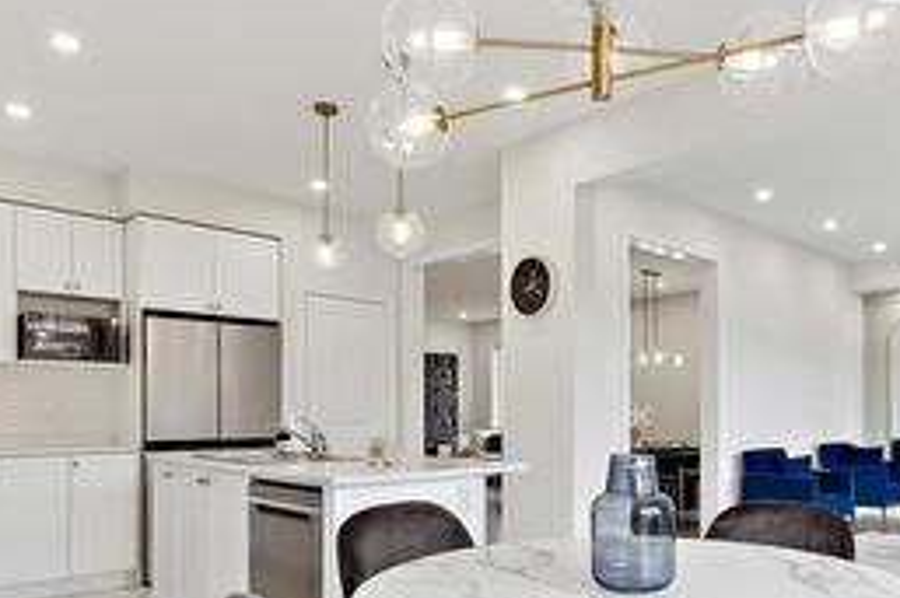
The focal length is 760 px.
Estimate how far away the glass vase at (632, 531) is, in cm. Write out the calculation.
Opposite edges: (633, 452), (632, 593)
Real span ≈ 28.8 cm
Span in pixels = √((633 - 632)² + (593 - 452)²) = 141 px
Distance = focal length × real span / span in pixels = 760 × 28.8 / 141 = 155.2 cm
